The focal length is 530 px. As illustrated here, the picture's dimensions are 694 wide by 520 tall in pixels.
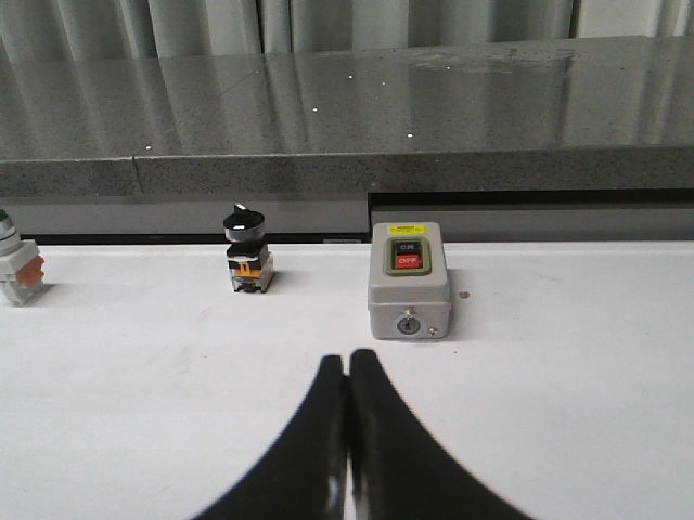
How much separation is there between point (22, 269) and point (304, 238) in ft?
0.823

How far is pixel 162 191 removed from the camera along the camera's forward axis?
52.0 cm

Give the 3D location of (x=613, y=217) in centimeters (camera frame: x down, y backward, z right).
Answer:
(-2.8, -50.2, 25.2)

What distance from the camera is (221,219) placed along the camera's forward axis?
1.781 ft

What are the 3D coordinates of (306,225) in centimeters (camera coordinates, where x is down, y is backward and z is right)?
(-2.2, -54.1, -3.8)

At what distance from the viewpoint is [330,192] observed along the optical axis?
0.502 meters

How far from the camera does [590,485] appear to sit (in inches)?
11.18

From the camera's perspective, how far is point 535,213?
0.509 meters

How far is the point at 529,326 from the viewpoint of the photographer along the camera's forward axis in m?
0.404

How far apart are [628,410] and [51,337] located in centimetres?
41.8

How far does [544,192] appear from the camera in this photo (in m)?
0.502

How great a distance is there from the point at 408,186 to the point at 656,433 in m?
0.272

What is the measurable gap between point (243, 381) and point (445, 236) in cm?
25.7

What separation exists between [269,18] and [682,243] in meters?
0.813

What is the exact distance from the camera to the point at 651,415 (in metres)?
0.323

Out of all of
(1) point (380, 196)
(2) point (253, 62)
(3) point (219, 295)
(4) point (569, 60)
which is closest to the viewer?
(3) point (219, 295)

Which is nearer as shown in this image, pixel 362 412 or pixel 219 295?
pixel 362 412

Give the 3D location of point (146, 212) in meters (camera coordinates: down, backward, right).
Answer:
(-0.036, -0.550, -0.202)

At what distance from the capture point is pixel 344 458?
0.077 meters

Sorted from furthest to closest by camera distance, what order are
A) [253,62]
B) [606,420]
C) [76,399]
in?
1. [253,62]
2. [76,399]
3. [606,420]

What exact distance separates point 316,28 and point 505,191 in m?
0.681

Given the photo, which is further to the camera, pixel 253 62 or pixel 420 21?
pixel 420 21

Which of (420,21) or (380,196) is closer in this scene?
(380,196)
